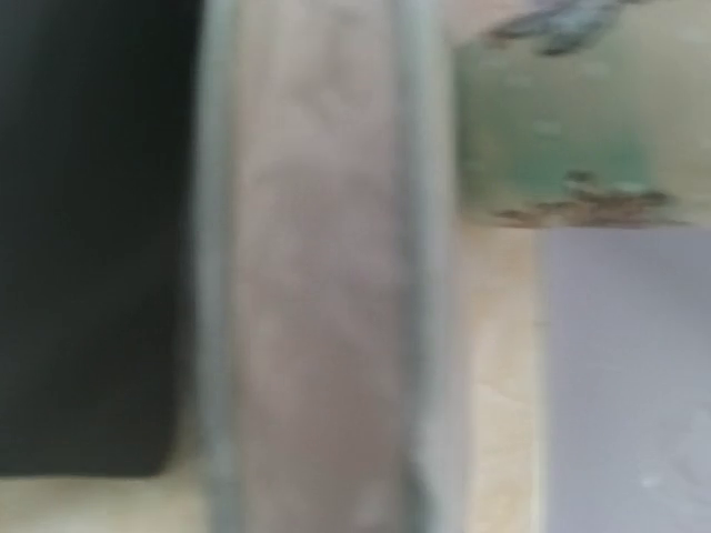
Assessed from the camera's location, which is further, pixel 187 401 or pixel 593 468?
pixel 593 468

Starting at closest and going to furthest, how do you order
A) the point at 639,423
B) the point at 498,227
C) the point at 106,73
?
the point at 106,73, the point at 498,227, the point at 639,423

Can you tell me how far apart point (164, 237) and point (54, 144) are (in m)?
0.035

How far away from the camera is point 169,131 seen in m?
0.141

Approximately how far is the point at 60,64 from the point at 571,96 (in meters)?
0.133

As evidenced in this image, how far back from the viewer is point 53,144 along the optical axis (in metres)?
0.122

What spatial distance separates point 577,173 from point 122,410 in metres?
0.139

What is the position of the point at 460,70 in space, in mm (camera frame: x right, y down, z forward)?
(37, -66, 184)

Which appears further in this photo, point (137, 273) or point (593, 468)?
point (593, 468)

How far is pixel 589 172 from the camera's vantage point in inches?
6.07

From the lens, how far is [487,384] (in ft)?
0.728

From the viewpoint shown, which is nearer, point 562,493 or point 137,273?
point 137,273

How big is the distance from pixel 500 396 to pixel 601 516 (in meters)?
0.149

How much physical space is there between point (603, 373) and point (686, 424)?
0.053 meters

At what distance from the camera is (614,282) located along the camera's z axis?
29.8 cm

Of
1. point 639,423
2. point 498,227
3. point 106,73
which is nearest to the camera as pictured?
point 106,73

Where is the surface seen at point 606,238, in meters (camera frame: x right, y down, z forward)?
(0.143, -0.016, 0.300)

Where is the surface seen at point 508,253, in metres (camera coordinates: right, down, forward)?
(0.066, -0.006, 0.232)

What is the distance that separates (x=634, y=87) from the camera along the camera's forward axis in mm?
132

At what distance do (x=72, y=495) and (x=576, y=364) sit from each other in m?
0.260

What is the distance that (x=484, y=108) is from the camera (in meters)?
0.174

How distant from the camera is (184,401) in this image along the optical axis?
0.140 metres

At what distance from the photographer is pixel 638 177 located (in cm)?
14.4
